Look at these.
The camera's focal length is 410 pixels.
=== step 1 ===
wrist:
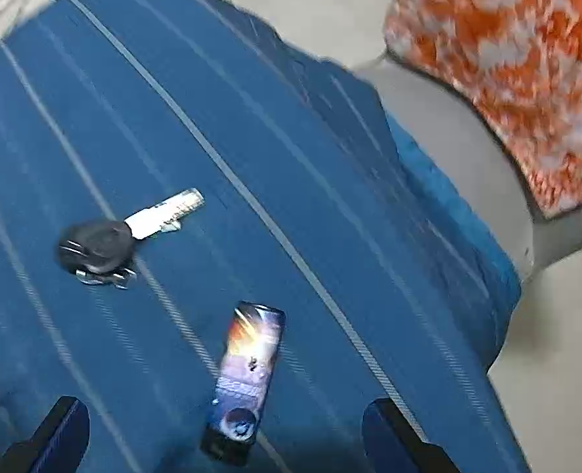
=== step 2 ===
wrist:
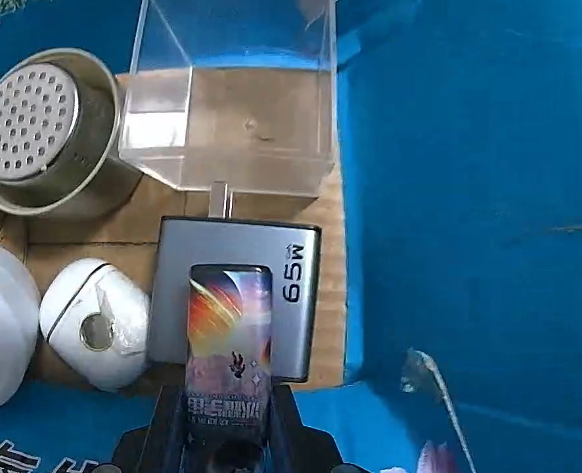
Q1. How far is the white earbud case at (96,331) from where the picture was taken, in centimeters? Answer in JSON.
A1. {"value_cm": 14.0}

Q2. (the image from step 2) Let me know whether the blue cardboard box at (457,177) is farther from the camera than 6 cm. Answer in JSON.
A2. {"value": true}

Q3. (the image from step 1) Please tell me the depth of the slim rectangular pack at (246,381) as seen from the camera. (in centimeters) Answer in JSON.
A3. {"value_cm": 18.4}

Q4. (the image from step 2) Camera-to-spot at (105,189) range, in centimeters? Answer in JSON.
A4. {"value_cm": 14.1}

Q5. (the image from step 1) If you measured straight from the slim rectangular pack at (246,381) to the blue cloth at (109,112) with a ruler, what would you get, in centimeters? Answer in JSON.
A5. {"value_cm": 18.0}

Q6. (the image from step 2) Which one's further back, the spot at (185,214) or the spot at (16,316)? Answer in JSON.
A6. {"value": "spot at (185,214)"}

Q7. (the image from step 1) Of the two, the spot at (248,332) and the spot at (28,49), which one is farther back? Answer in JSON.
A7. {"value": "spot at (28,49)"}

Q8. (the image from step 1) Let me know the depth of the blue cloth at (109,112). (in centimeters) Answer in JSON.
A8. {"value_cm": 22.8}

